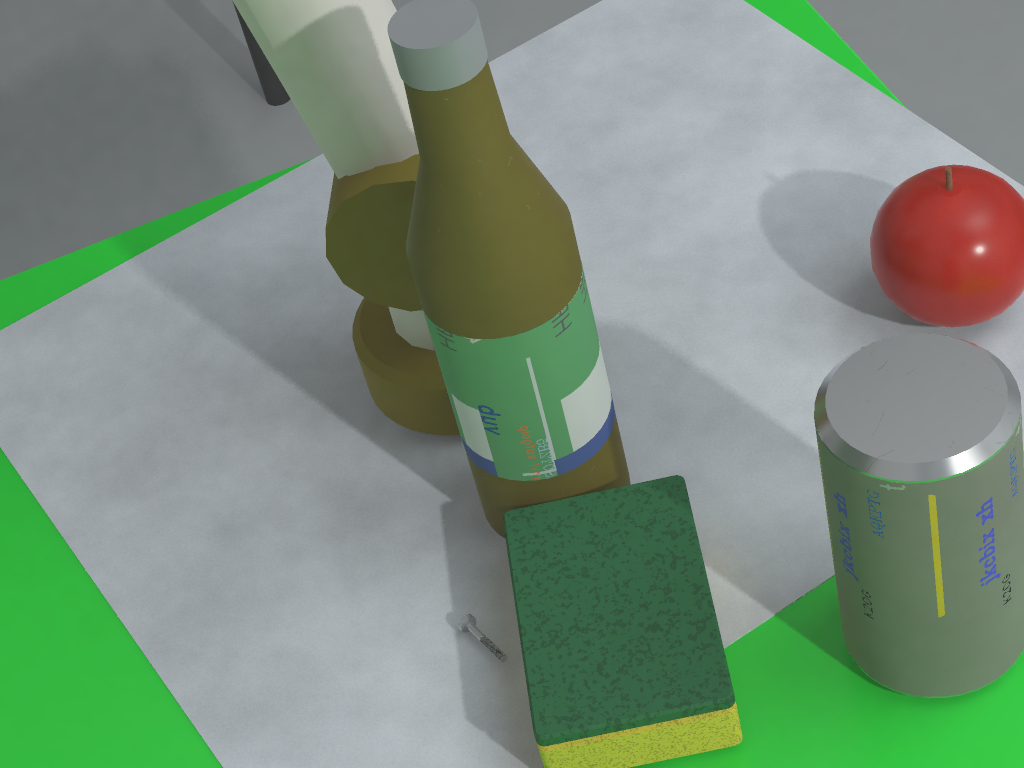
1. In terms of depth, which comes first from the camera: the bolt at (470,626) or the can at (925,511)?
The can is in front.
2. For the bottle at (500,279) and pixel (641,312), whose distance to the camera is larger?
That would be pixel (641,312).
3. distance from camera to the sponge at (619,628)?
It's roughly 77.4 cm from the lens.
